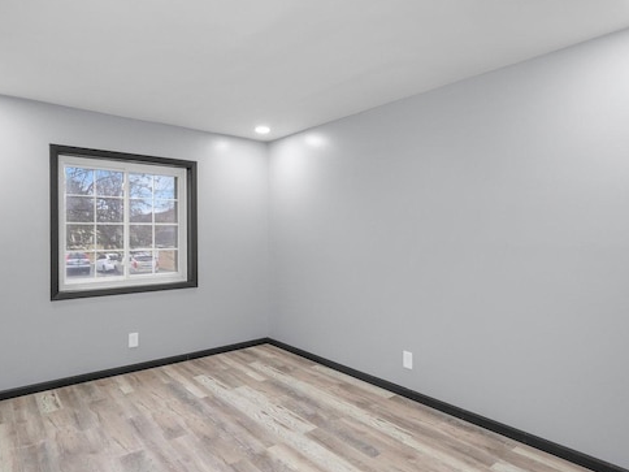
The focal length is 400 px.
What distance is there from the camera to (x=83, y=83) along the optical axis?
287 cm

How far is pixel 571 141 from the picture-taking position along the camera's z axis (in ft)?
7.91

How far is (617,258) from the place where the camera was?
2.26 meters

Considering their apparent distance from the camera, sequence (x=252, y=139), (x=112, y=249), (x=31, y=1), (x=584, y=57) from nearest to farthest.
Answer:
(x=31, y=1) < (x=584, y=57) < (x=112, y=249) < (x=252, y=139)

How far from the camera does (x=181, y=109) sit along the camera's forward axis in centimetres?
352

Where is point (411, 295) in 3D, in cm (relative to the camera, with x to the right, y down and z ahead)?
(77, 48, 326)

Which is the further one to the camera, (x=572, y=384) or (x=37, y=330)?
(x=37, y=330)

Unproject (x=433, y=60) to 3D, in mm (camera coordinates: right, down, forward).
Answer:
(750, -1111, 2589)

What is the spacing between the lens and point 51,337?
3.30 m

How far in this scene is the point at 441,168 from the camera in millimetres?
3051

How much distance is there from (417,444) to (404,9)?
2.49m

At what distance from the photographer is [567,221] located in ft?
8.00

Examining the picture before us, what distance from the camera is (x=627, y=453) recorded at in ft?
7.26

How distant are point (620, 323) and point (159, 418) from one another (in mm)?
2953

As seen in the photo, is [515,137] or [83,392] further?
[83,392]

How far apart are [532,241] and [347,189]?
1.67 m

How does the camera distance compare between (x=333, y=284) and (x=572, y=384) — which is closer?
(x=572, y=384)

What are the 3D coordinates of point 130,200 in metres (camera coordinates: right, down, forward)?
(-1.82, -0.35, 3.91)

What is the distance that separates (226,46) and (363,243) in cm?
200

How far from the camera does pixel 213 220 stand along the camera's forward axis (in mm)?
4336

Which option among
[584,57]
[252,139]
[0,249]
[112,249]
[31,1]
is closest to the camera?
[31,1]

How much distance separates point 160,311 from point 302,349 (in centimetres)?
153

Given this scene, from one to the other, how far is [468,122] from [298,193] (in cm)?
197
